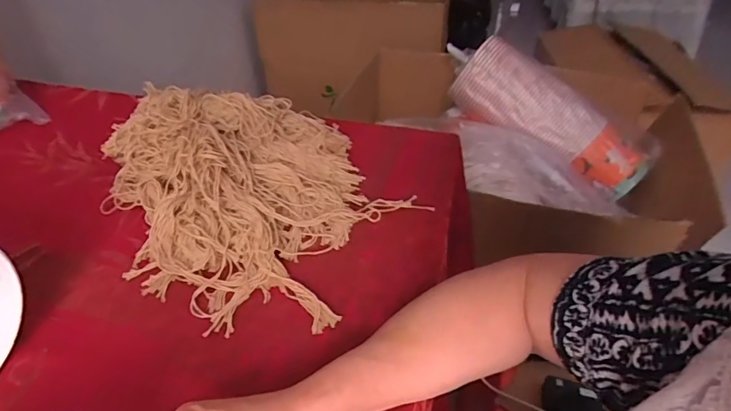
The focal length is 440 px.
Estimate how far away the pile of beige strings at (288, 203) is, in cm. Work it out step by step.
Opposite edges: (112, 125), (341, 318)
Real size ≈ 33.0 cm
Size in the image = √((341 - 112)² + (318 - 125)²) = 299 px
Depth = focal length · real size / size in the image = 440 · 33.0 / 299 = 48.6 cm
